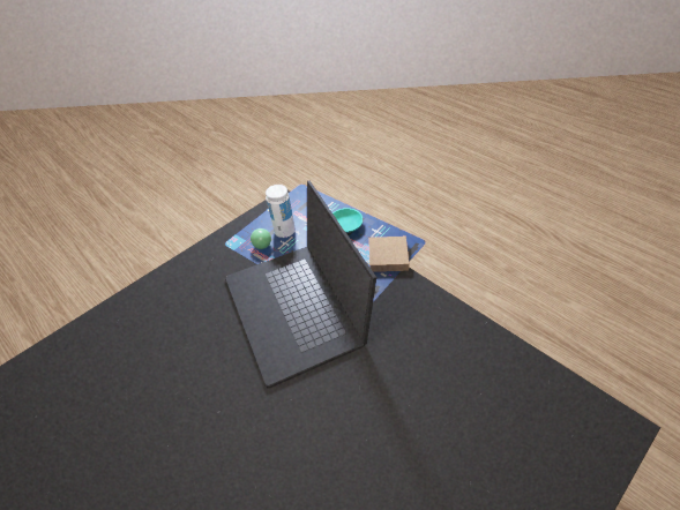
### Find the depth of the jar seen at column 281, row 210. Use inches. Round it. Reply in plain English.
Seen from the camera, the jar seen at column 281, row 210 lies at a depth of 49 in.

### what's the real distance the jar seen at column 281, row 210 to the box seen at column 388, row 254
Use inches. Round it. Reply in plain English.
The direct distance between the jar seen at column 281, row 210 and the box seen at column 388, row 254 works out to 12 in.

### What distance separates the laptop seen at column 306, row 300 from the camera? Use inches. Round it. Reply in plain English.
From the viewpoint of this photo, the laptop seen at column 306, row 300 is 46 in away.

